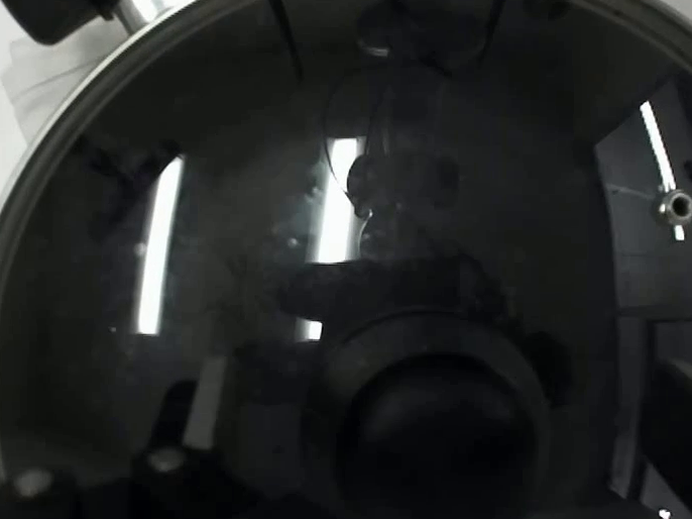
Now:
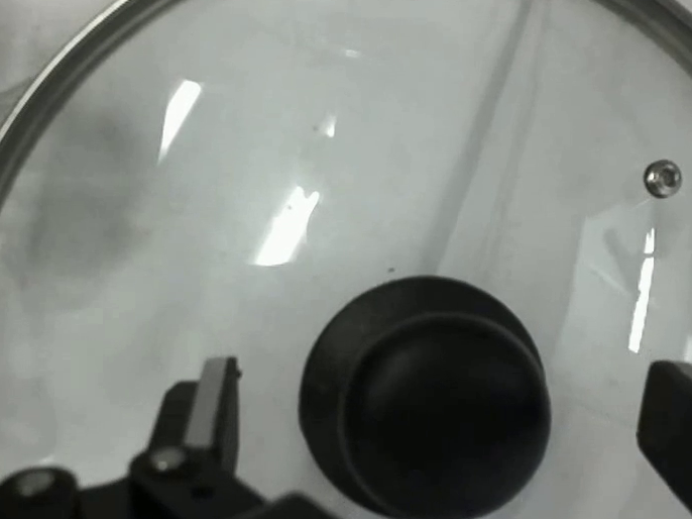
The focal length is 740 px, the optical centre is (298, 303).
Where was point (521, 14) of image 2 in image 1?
out of view
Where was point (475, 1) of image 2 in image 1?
out of view
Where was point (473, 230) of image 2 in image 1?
out of view
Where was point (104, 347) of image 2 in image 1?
out of view
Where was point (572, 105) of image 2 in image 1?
out of view
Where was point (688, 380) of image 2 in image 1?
on the gripper
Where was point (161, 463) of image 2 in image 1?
on the gripper
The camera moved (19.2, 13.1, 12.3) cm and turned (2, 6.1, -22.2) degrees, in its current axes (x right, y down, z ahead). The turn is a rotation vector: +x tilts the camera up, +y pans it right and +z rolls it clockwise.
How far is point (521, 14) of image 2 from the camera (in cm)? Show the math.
Same point in image 1: out of view, so can't triangulate
Estimated depth ≈ 20.5 cm
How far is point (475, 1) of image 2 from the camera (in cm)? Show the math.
Same point in image 1: out of view, so can't triangulate
Estimated depth ≈ 20.4 cm
